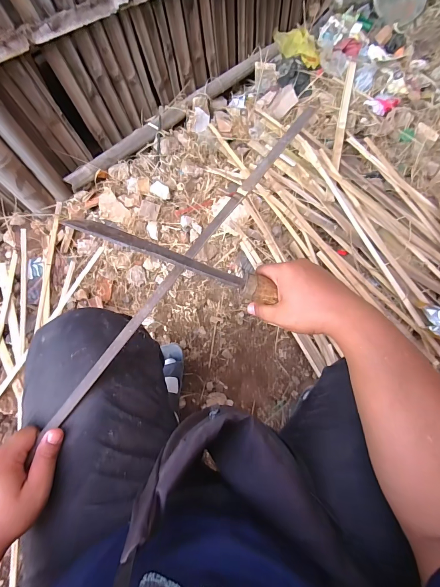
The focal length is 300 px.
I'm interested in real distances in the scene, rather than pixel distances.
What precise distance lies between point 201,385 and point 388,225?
629 mm

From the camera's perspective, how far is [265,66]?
3.348 ft

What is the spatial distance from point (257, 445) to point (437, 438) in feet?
0.519

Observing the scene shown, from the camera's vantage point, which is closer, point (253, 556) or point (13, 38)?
point (253, 556)

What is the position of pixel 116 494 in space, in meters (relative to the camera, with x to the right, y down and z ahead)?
(-0.116, 0.225, 0.339)

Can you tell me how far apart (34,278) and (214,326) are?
19.45 inches

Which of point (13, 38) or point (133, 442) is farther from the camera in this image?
point (13, 38)

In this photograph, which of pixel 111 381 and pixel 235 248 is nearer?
pixel 111 381

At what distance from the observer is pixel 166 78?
0.878 m

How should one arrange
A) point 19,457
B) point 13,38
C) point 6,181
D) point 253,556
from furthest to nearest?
1. point 6,181
2. point 13,38
3. point 19,457
4. point 253,556

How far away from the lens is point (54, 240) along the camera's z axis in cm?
83.1

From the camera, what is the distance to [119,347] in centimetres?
35.5

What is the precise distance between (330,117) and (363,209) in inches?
14.63

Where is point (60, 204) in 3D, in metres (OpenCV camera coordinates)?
(-0.452, -0.252, 0.855)

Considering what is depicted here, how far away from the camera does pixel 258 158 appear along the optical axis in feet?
3.005

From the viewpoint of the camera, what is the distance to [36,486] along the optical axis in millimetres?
308

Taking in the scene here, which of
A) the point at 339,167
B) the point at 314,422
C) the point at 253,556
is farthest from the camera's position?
the point at 339,167

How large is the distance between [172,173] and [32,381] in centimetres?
70.9

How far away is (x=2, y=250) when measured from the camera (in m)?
0.833

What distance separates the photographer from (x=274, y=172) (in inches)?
34.76

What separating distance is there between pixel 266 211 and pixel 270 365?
0.432 meters

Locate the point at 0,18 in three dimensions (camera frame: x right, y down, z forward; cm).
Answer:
(-42.6, -53.4, 58.7)

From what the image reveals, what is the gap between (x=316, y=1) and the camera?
1062 mm
